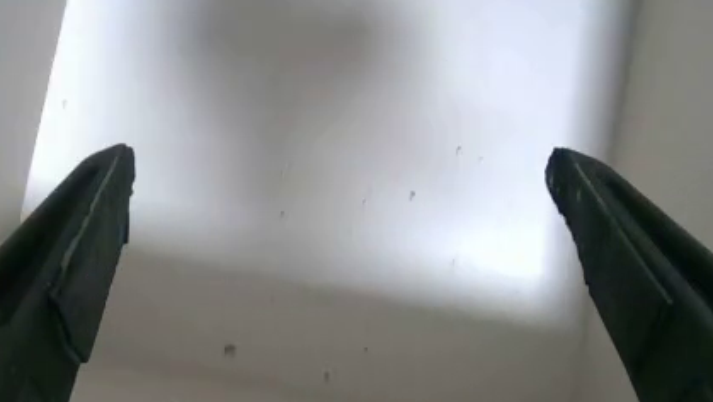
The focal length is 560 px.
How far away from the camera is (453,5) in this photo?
0.277 meters

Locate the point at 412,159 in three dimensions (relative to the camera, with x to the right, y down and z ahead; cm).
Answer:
(2.7, -2.1, 27.5)

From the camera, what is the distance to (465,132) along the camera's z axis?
278 millimetres

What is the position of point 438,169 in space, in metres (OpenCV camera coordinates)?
(0.039, -0.016, 0.277)

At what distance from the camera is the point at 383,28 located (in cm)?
27.3

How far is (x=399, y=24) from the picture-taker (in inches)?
10.78

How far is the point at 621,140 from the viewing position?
30.5 centimetres

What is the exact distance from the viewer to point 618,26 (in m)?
0.297

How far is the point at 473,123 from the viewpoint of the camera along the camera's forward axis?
0.913 feet

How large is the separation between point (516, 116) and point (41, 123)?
0.809 feet

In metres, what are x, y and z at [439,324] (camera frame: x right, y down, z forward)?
(0.041, 0.062, 0.290)

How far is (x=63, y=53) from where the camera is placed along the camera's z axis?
276 millimetres

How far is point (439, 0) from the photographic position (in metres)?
0.276
